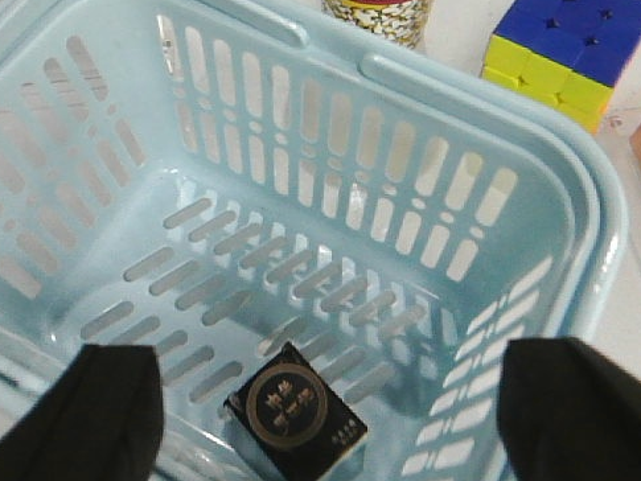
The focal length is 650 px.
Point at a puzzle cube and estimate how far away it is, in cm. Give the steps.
Pixel: (563, 44)
Edges: (509, 10), (623, 68)
Size in the image = √((623 − 509)² + (68 − 10)²) = 128 px
Actual size ≈ 8.3 cm
Distance from the camera = focal length × actual size ÷ size in the image = 650 × 8.3 ÷ 128 = 42.1 cm
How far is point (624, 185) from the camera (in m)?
0.495
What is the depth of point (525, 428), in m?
0.102
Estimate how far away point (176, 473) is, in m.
0.228
